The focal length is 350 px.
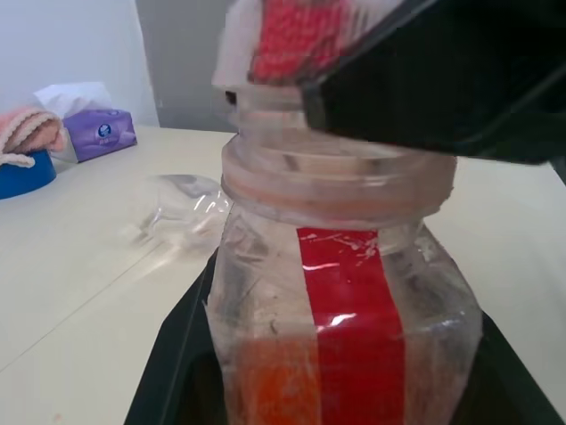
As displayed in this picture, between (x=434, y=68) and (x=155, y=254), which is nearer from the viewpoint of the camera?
(x=434, y=68)

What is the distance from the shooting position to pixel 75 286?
29.9cm

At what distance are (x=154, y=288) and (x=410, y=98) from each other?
0.276 meters

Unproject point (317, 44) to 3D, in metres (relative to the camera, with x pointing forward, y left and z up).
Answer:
(0.063, -0.006, 0.030)

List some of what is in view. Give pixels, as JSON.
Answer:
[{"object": "clear stemmed wine glass", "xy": [181, 208]}]

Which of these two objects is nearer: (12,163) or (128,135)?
(12,163)

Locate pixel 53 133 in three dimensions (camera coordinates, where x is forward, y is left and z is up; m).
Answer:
(0.531, 0.348, 0.120)

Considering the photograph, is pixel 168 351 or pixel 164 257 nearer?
pixel 168 351

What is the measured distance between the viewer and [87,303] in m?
0.280

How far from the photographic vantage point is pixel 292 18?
0.211ft

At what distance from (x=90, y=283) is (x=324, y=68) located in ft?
1.012

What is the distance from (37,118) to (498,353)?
0.616 metres

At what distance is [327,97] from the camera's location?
6.0 cm

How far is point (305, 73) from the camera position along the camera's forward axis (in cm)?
6.2

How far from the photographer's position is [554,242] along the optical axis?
0.304 m

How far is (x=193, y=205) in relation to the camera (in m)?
0.327

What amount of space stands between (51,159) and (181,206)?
1.134 feet

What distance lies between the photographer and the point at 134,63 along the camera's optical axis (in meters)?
0.789
